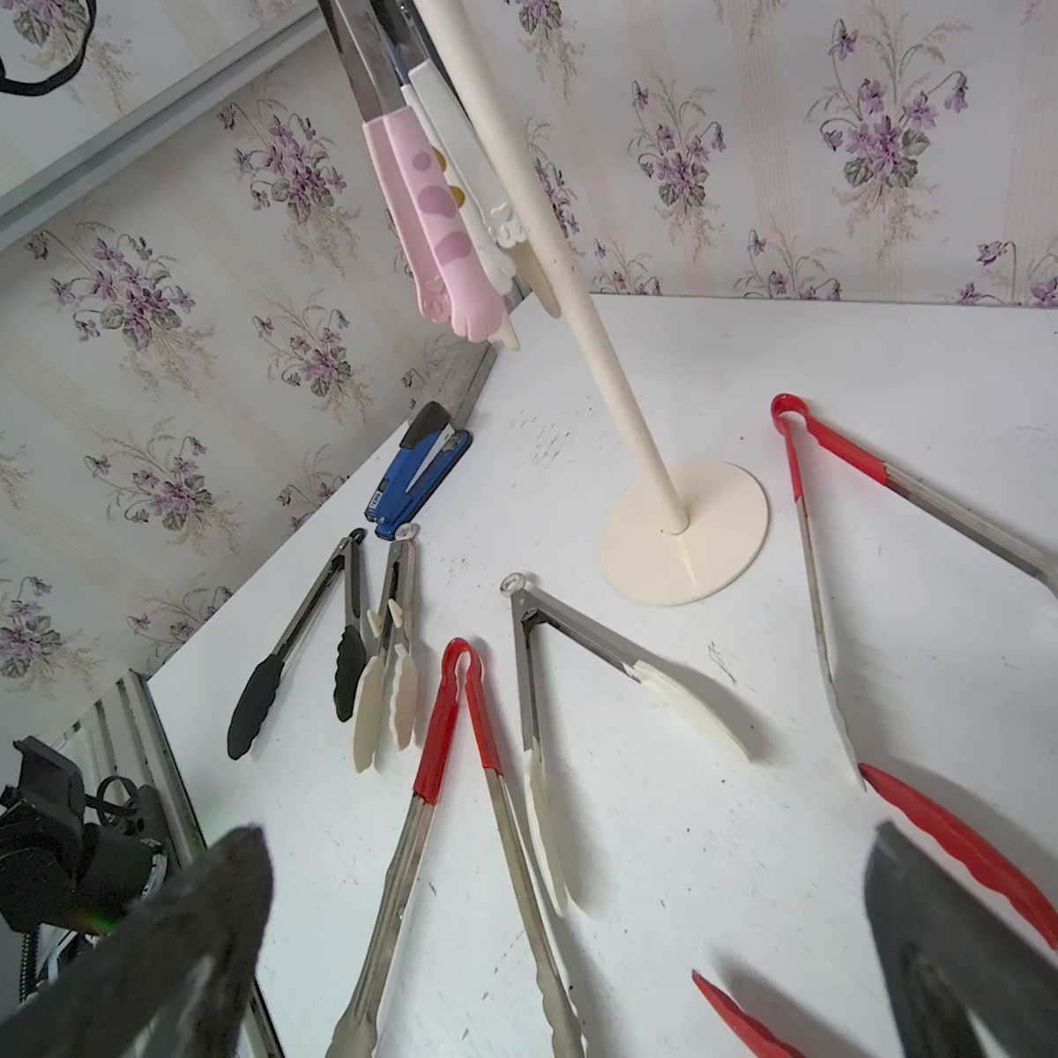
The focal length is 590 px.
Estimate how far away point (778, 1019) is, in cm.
27.3
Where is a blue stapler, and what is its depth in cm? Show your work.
Pixel: (406, 487)
Opposite edges: (371, 521), (450, 421)
Size in the image = √((450 − 371)² + (521 − 421)²) = 127 px
True size ≈ 13.9 cm
Depth = focal length × true size ÷ size in the image = 590 × 13.9 ÷ 127 = 64.6 cm
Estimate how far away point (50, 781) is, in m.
0.419
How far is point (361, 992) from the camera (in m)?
0.341
